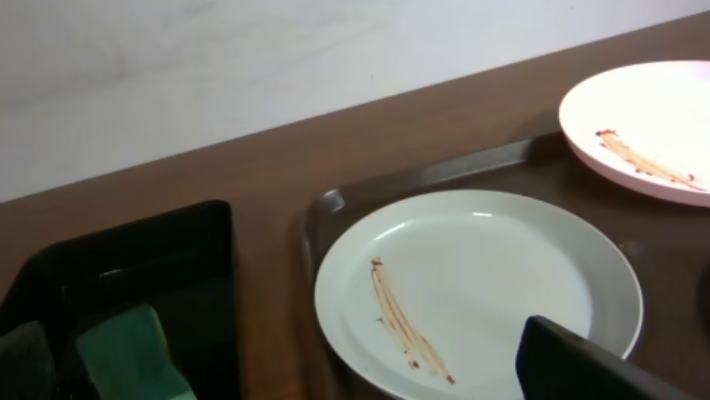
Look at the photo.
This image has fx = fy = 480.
The separation between the fingertips and the streaked round white plate at (494, 258) measures 27.5 centimeters.
